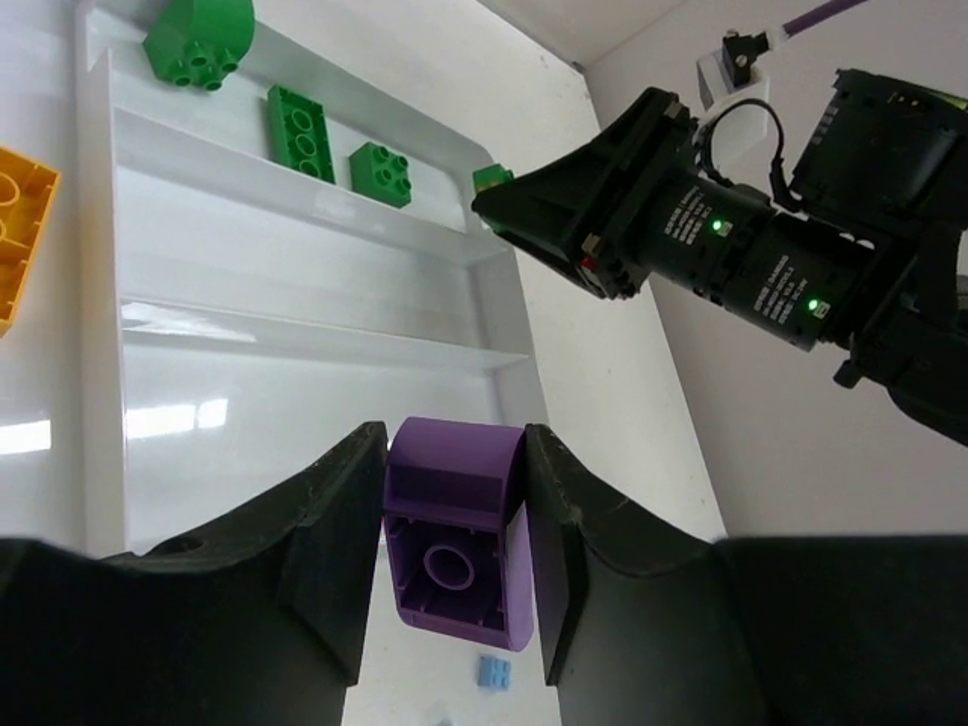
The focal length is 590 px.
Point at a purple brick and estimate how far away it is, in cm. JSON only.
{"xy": [456, 530], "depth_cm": 14.4}
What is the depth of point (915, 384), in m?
0.252
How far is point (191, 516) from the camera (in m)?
0.237
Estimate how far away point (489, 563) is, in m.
0.145
